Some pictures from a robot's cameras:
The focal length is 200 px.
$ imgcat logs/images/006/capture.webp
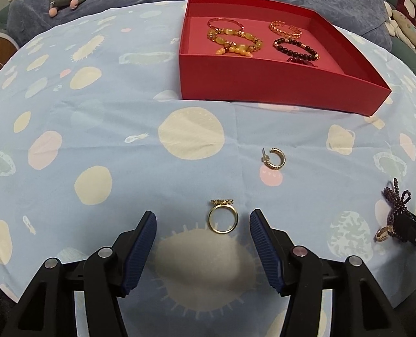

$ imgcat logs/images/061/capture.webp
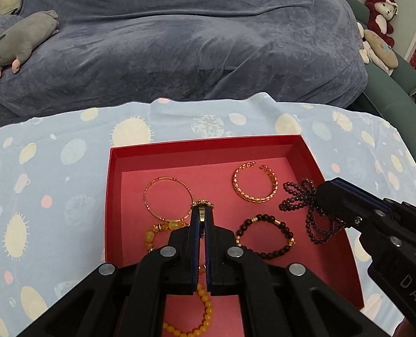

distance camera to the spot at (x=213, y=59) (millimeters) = 651
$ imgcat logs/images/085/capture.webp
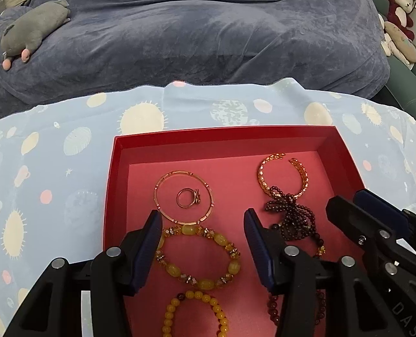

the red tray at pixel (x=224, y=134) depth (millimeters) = 189
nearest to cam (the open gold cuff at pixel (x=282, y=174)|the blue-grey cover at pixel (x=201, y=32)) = open gold cuff
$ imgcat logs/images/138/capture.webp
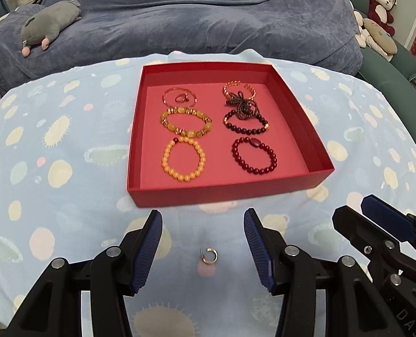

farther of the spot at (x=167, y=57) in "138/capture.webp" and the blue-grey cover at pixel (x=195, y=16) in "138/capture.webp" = blue-grey cover at pixel (x=195, y=16) in "138/capture.webp"
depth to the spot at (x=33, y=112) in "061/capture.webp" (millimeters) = 577
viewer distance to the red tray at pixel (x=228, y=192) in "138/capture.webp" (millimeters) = 209
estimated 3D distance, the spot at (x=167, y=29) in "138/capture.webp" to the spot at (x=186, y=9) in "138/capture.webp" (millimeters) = 224
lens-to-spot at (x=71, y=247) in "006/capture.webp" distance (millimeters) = 113
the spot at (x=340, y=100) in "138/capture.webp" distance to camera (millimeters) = 383
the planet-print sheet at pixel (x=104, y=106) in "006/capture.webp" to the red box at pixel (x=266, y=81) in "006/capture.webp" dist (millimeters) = 155
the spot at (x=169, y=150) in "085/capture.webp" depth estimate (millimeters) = 198
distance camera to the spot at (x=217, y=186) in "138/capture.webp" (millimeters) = 194
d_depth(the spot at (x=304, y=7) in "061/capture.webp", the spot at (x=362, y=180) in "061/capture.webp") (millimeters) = 492
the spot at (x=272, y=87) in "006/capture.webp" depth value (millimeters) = 160
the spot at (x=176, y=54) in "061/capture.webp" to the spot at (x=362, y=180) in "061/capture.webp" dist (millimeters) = 670
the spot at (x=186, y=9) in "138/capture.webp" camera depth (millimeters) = 754
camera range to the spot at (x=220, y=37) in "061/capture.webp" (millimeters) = 641
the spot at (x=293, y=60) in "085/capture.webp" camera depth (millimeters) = 640
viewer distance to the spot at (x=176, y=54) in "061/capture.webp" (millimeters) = 615
